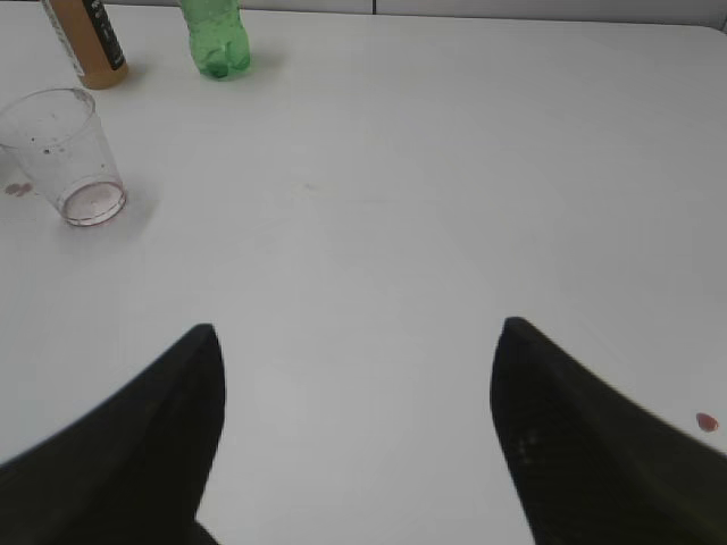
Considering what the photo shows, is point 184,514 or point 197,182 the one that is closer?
point 184,514

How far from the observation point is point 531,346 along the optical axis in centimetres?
10.5

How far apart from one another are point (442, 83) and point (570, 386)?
1.687ft

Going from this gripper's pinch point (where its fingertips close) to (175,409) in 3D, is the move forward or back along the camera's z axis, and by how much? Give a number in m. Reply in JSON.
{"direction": "back", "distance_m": 0.031}

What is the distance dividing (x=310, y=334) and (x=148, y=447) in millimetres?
310

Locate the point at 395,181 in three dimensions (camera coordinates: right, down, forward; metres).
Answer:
(0.026, -0.061, 0.479)

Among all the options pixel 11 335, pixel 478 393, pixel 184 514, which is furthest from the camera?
pixel 11 335

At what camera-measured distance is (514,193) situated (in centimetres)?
46.6

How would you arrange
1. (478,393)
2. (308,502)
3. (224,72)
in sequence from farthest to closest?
1. (224,72)
2. (478,393)
3. (308,502)

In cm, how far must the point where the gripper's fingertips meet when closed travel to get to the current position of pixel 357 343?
26.3

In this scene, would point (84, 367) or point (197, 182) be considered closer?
point (84, 367)

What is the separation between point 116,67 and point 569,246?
1.568 feet

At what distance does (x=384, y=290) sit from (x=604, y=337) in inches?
6.04

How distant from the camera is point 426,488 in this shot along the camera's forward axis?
0.322 metres

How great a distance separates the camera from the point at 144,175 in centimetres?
49.5

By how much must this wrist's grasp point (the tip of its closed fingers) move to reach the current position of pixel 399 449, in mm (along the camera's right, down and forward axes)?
(21, 93, 215)

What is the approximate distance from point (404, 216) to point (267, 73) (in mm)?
247

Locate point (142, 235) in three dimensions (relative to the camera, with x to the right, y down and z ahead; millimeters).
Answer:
(-180, -13, 451)

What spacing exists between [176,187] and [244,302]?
0.143 meters

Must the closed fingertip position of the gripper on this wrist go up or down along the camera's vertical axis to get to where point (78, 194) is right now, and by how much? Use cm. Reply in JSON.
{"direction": "up", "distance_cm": 6.9}

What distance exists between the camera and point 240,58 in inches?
22.71

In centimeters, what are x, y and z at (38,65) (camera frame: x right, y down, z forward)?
(-35.8, -20.4, 61.3)

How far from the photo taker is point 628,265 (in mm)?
415

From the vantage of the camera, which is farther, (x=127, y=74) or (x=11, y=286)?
(x=127, y=74)

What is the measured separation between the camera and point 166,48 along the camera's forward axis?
0.625m

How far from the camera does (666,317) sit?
0.386m

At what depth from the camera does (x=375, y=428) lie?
1.129 feet
